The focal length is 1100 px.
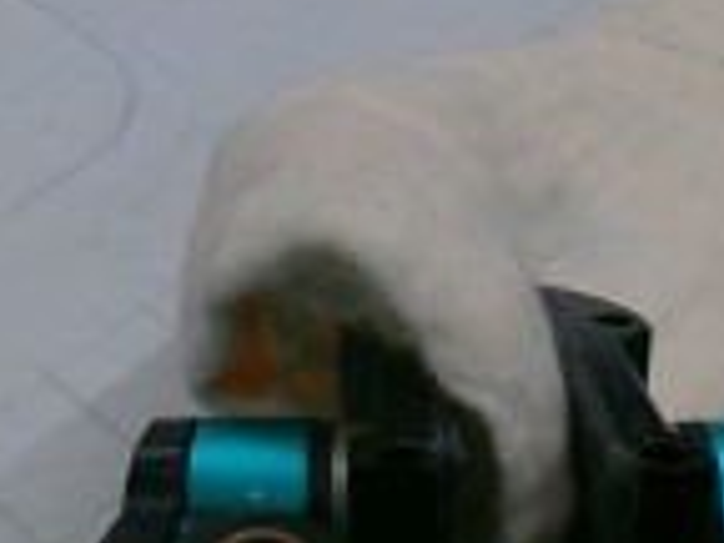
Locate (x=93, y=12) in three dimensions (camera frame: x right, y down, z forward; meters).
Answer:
(-0.057, -0.055, 0.237)

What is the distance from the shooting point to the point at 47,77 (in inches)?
8.66

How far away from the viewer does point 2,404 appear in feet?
0.539

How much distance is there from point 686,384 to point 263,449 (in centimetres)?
8.6

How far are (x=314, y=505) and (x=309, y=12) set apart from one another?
180 mm

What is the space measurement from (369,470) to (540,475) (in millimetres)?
18

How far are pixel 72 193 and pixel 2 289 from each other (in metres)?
0.025

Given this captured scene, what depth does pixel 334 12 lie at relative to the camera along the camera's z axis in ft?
0.805

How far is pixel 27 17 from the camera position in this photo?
9.21 inches

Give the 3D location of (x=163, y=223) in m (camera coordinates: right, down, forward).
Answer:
(-0.035, -0.008, 0.194)

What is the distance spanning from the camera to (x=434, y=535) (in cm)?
7.7

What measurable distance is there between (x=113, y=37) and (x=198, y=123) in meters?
0.033

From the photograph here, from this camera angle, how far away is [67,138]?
0.681ft

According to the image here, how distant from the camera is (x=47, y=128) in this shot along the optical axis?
0.687ft

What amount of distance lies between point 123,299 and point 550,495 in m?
0.109

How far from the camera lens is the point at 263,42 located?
0.770 ft

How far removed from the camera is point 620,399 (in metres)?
0.086

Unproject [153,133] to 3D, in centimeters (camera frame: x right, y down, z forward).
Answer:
(-4.0, -2.6, 21.1)
